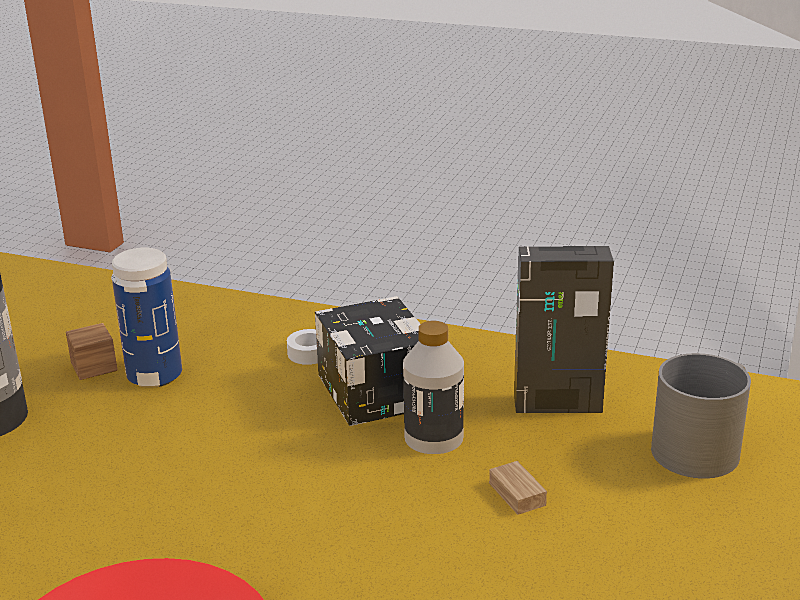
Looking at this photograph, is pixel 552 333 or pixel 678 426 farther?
pixel 552 333

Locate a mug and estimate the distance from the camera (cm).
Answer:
[700,422], 110.2 cm

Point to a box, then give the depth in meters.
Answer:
(365, 357), 1.192 meters

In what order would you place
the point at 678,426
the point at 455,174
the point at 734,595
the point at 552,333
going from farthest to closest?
1. the point at 455,174
2. the point at 552,333
3. the point at 678,426
4. the point at 734,595

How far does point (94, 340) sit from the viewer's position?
1.311 m

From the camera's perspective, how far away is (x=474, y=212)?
361.9 centimetres

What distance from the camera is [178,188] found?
3.848 m

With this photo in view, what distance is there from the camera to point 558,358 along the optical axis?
1207 millimetres

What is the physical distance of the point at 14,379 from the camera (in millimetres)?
1218

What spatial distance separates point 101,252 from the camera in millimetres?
3404

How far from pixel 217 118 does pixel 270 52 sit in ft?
3.161

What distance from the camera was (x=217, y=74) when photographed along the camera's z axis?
5.041m

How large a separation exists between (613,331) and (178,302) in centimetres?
165.8

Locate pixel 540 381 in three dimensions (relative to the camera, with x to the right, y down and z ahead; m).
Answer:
(0.150, 0.087, 1.221)

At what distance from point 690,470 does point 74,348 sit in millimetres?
687

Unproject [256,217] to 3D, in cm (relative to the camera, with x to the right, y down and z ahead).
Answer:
(-45.4, -26.1, 361.6)

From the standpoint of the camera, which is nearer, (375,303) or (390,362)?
(390,362)

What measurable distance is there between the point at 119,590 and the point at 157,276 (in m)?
0.382

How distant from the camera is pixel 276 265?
330.2 centimetres
